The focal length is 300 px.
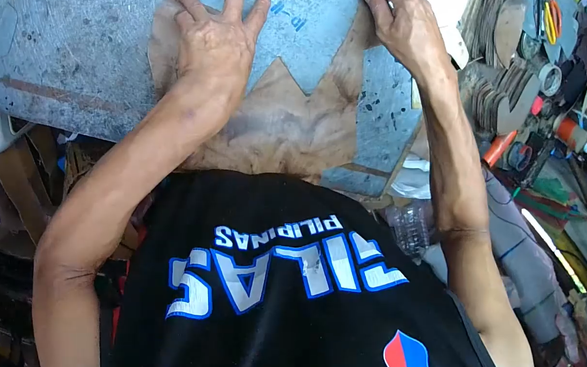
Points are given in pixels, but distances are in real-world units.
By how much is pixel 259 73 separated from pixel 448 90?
0.754 feet

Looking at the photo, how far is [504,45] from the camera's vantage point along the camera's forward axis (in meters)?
0.384

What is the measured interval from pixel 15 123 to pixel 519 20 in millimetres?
1280

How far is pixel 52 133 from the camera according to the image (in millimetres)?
1167

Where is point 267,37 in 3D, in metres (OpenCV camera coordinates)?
(-0.032, -0.179, 0.335)

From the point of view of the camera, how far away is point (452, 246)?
0.341 meters

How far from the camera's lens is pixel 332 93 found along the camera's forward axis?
0.398 metres

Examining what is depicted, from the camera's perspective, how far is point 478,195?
0.317 metres

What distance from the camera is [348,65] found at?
0.374 metres

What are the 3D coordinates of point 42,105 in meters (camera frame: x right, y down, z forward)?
(-0.361, -0.097, 0.305)

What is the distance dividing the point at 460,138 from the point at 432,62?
0.092m

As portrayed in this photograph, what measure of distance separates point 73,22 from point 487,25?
63.4cm

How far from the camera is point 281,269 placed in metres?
0.248

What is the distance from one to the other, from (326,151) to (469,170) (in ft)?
0.676

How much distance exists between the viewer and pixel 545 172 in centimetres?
78.8

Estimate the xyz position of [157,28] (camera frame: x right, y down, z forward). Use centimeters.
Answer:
(-16.4, -18.0, 29.5)

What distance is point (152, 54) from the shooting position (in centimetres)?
31.0
